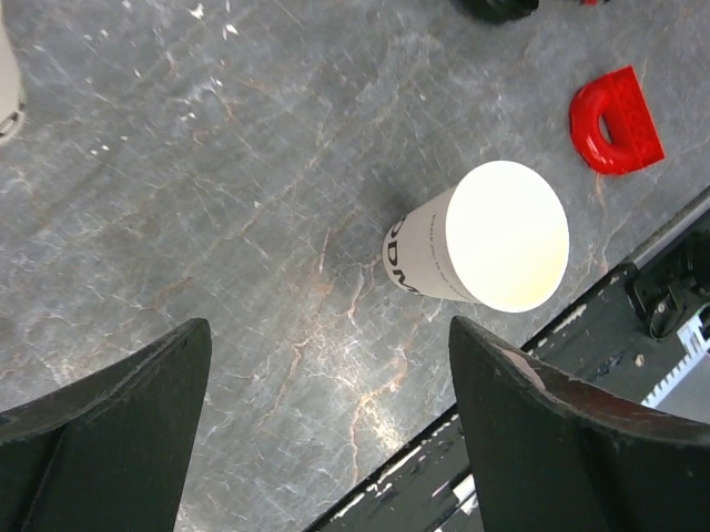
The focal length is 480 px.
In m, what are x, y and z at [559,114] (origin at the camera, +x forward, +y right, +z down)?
(0.458, 0.192, -0.142)

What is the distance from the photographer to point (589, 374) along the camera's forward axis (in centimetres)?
44.4

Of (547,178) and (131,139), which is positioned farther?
(547,178)

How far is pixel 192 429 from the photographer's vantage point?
126mm

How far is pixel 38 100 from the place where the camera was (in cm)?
28.9

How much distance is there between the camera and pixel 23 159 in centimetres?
28.3

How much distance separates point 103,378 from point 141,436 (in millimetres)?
14

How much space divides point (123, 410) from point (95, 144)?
0.270 meters

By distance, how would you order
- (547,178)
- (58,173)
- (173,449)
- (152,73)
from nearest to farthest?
(173,449) < (58,173) < (152,73) < (547,178)

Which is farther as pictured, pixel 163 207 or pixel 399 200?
pixel 399 200

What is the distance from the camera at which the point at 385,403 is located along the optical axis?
1.194 ft

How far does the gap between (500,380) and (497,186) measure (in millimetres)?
201

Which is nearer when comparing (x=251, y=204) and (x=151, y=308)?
(x=151, y=308)

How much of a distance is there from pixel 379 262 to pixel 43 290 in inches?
8.96

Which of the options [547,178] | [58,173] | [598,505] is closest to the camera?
[598,505]

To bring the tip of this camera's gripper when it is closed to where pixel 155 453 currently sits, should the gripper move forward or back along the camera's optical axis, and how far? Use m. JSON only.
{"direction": "back", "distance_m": 0.049}

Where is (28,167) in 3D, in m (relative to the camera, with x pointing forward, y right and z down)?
(0.284, -0.201, -0.060)

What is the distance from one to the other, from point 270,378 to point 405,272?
0.120 meters

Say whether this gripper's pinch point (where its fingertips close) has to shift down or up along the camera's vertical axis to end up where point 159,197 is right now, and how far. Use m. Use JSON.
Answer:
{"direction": "up", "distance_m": 0.064}

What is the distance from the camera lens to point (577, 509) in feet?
0.236

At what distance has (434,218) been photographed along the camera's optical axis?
0.939 ft

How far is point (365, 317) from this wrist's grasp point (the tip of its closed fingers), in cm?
21.6

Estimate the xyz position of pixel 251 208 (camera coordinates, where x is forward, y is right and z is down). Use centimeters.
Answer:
(33.6, -7.4, -4.0)

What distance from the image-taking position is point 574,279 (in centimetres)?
44.7

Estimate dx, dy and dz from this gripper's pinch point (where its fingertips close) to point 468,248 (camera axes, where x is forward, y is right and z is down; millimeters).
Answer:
(124, 72, -29)

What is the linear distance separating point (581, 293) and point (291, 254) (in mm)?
277

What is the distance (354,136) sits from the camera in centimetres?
37.2
